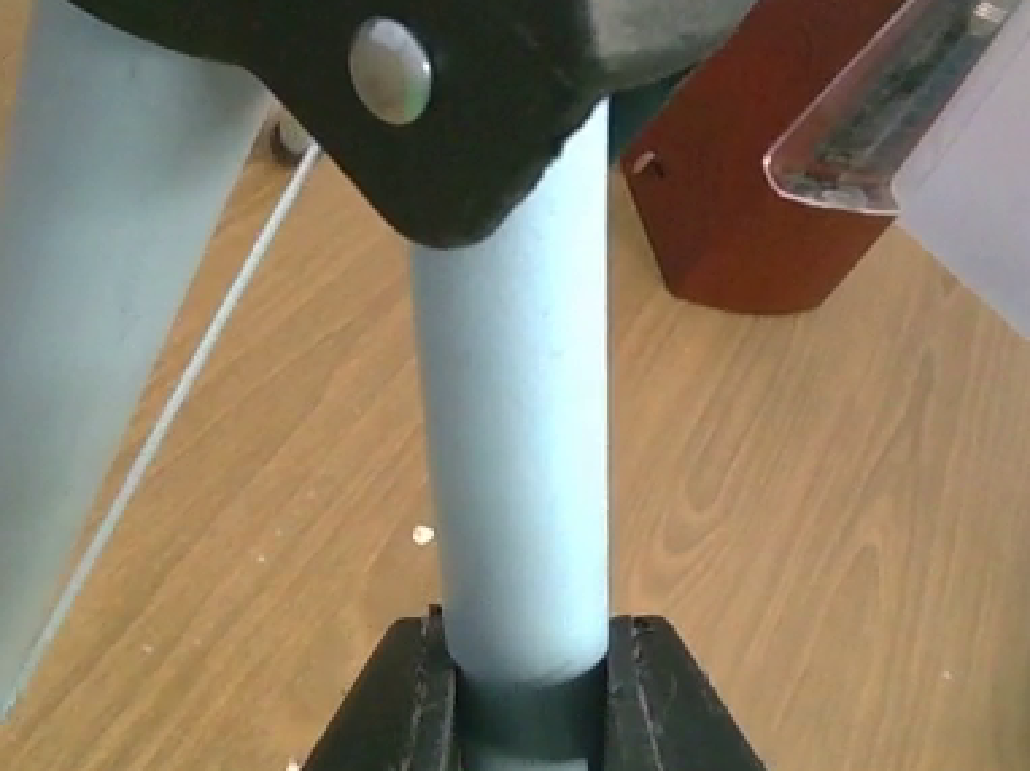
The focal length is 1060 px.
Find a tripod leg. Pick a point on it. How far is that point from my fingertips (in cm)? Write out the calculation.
Where the fingertips would meet: at (538, 684), depth ≈ 9.5 cm
Tripod leg: at (513, 305), depth ≈ 7.2 cm
Forward = object depth − fingertip depth = 7.2 − 9.5 = -2.3 cm
Right of the fingertips ≈ -0.2 cm
Down from the fingertips ≈ -3.4 cm
Distance = √(forward² + right² + down²) = √((-2.3)² + (-0.2)² + (-3.4)²) = 4.1 cm
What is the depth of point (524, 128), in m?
0.064
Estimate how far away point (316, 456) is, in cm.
32.3
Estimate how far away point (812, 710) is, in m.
0.364
